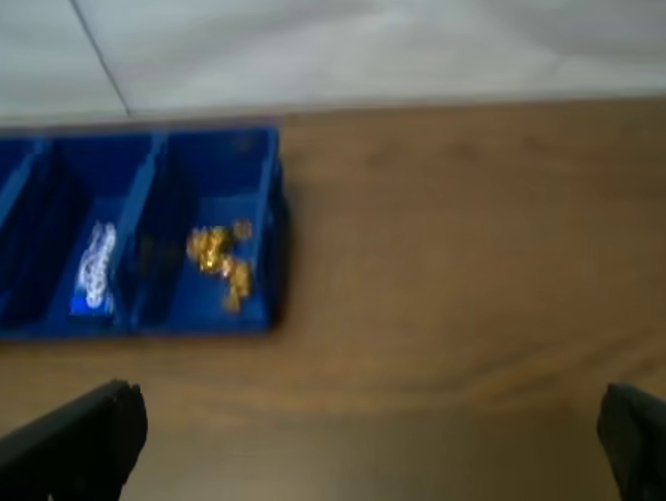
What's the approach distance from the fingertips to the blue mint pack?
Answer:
approx. 20.4 centimetres
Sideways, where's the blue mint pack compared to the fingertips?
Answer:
left by 20.5 centimetres
